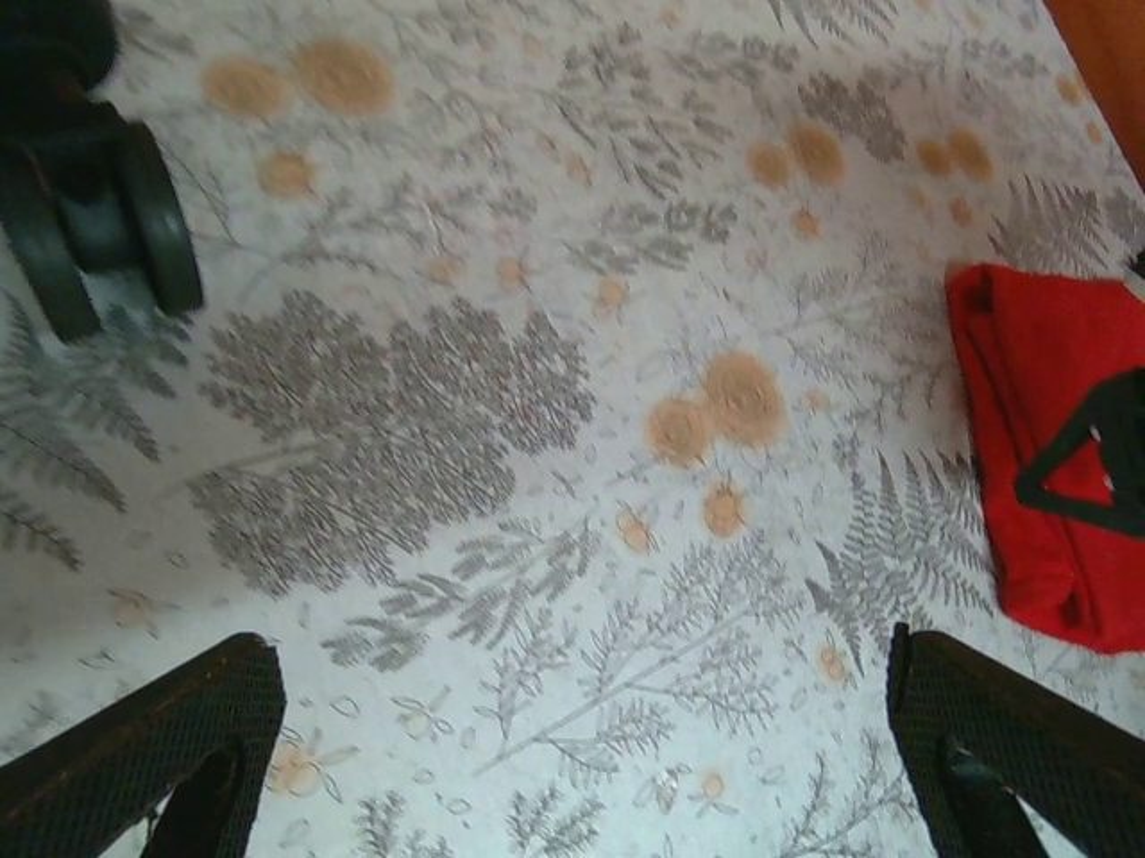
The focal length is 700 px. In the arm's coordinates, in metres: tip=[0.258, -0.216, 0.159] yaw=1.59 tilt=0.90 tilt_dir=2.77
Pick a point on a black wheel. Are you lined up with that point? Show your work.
Black wheel: at (29, 222)
Going straight down, the gripper lands at: (381, 674)
Error right in the image ≈ -0.107 m
Error up in the image ≈ 0.106 m
Image right, in the arm's axes = (cos(yaw), sin(yaw)) = (cos(1.59), sin(1.59)) = (-0.019, 1.000)
Image up, in the arm's axes = (-sin(yaw), cos(yaw)) = (-1.000, -0.019)
Move = error right × image right + error up × image up = -0.107 × (-0.019, 1.000) + 0.106 × (-1.000, -0.019) = (-0.104, -0.109) m
Target = tip + move = (0.258, -0.216) + (-0.104, -0.109) = (0.154, -0.325) m
Length of the move = √((-0.104)² + (-0.109)²) = 0.151 m
Lined up (within 0.02 m)? 0.151 ≥ 0.02, so no
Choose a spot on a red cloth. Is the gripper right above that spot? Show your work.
Red cloth: at (1040, 338)
Going straight down, the gripper lands at: (381, 674)
Error right in the image ≈ 0.344 m
Error up in the image ≈ 0.178 m
Image right, in the arm's axes = (cos(yaw), sin(yaw)) = (cos(1.59), sin(1.59)) = (-0.019, 1.000)
Image up, in the arm's axes = (-sin(yaw), cos(yaw)) = (-1.000, -0.019)
Move = error right × image right + error up × image up = 0.344 × (-0.019, 1.000) + 0.178 × (-1.000, -0.019) = (-0.185, 0.341) m
Target = tip + move = (0.258, -0.216) + (-0.185, 0.341) = (0.073, 0.125) m
Length of the move = √((-0.185)² + 0.341²) = 0.388 m
Lined up (within 0.02 m)? 0.388 ≥ 0.02, so no
